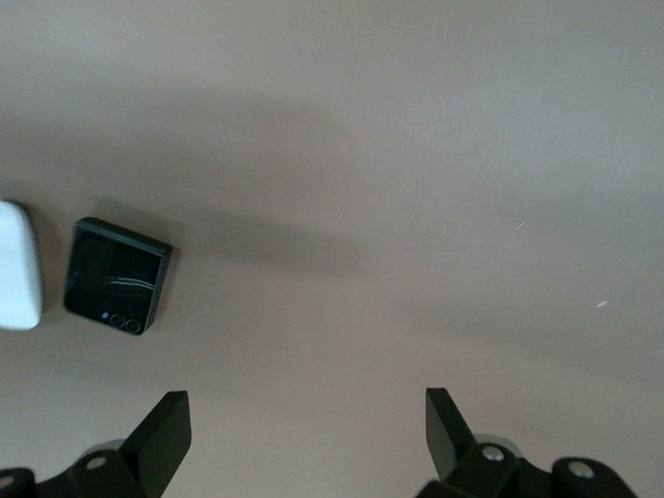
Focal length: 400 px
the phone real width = 7.3 centimetres
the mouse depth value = 31.7 centimetres
